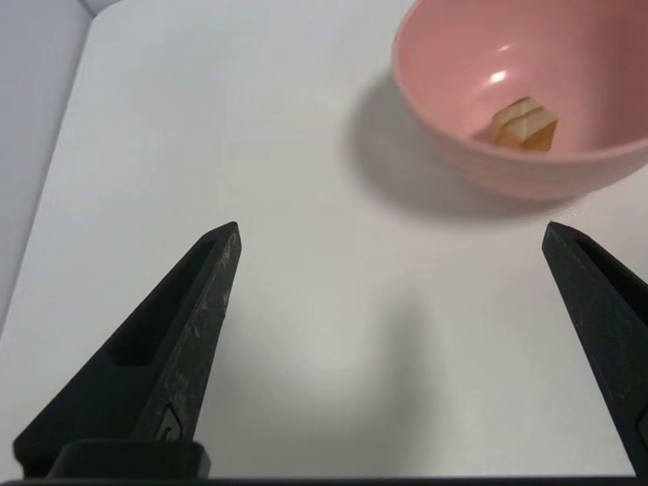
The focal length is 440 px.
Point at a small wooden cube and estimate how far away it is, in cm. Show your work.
Location: (522, 127)
Endpoints: (492, 117), (555, 129)
Span in pixels = √((555 - 492)² + (129 - 117)²) = 64 px
Real span ≈ 3.4 cm
Depth = focal length · real span / span in pixels = 440 · 3.4 / 64 = 23.4 cm
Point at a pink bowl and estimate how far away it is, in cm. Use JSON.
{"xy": [624, 63], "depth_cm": 23.8}
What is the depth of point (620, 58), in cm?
24.0
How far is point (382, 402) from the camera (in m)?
0.208
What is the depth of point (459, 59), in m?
0.260
